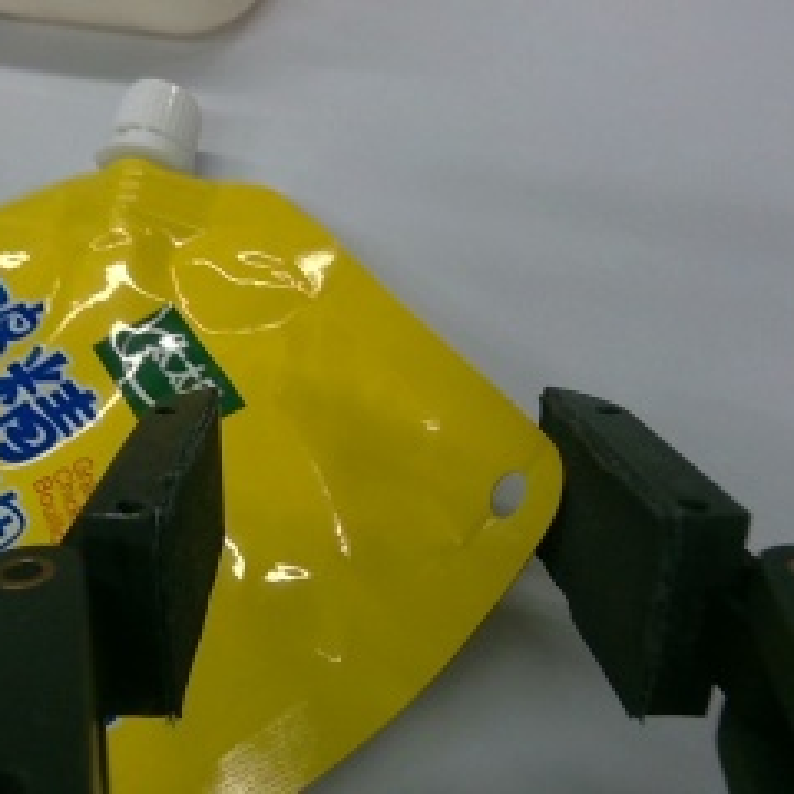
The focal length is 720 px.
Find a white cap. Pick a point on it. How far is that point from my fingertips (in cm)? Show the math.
Where the fingertips would meet: at (376, 438), depth ≈ 11.2 cm
White cap: at (153, 117), depth ≈ 16.1 cm
Ahead = object depth − fingertip depth = 16.1 − 11.2 = 4.9 cm
Right of the fingertips ≈ -4.6 cm
Down from the fingertips ≈ -6.9 cm
Distance = √(ahead² + right² + down²) = √(4.9² + (-4.6)² + (-6.9)²) = 9.6 cm
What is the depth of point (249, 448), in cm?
13.0
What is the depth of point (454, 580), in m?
0.106
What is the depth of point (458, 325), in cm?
14.9
